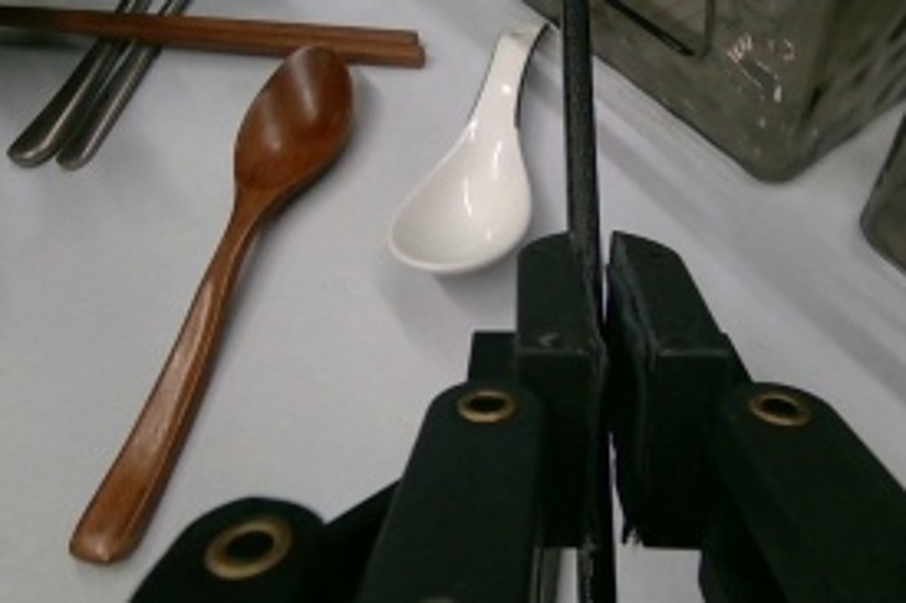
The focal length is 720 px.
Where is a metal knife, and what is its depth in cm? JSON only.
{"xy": [41, 136], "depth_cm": 28.4}
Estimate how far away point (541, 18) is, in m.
0.293
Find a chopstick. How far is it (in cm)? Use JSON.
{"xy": [367, 47], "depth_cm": 28.6}
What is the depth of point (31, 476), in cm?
20.4
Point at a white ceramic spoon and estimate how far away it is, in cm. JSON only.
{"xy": [466, 212], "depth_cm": 22.3}
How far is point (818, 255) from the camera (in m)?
0.209
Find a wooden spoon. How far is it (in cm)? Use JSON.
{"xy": [294, 130], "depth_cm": 25.0}
